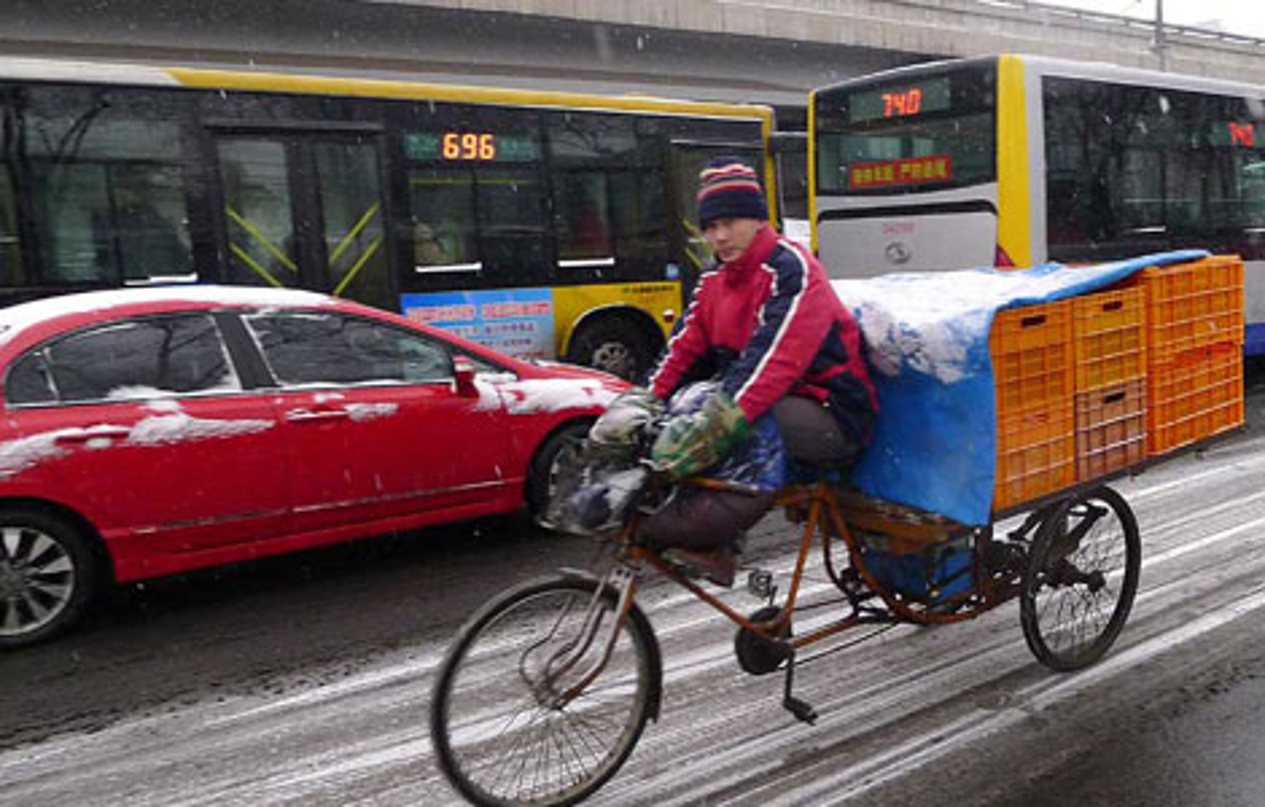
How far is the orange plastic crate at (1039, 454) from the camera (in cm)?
373.8
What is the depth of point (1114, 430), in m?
4.016
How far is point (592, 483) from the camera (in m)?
3.131
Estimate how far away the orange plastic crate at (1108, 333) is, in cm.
399.4
